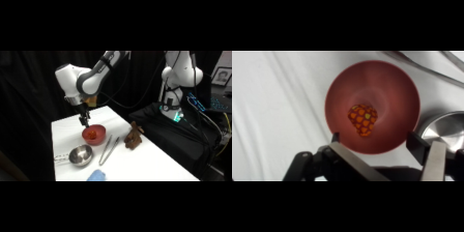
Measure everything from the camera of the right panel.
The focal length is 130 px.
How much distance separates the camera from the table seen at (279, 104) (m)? 0.308 m
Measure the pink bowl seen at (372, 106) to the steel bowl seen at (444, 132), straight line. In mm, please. 170 mm
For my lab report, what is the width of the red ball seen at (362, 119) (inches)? 2.3 in
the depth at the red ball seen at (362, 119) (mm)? 277 mm
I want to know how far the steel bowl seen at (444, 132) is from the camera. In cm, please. 27.8 cm
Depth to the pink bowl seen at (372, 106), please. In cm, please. 28.5 cm
